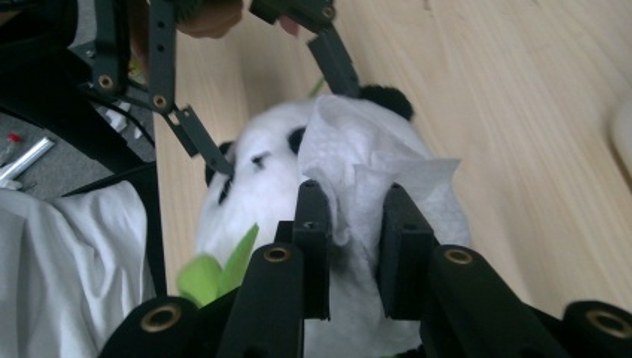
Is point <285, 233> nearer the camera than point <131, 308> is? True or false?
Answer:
True
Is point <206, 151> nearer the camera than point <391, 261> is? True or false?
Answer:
False
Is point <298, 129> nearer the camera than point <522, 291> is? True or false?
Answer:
True
